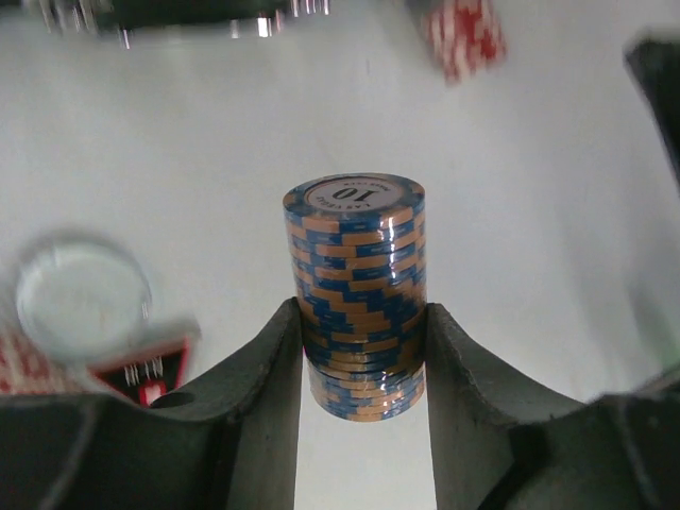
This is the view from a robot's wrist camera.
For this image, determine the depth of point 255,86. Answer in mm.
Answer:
257 mm
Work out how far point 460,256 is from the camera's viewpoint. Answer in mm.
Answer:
298 mm
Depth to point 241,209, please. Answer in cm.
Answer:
26.8 cm
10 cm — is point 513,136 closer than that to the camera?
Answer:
no
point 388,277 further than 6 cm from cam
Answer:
yes
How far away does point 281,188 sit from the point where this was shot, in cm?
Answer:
27.0 cm
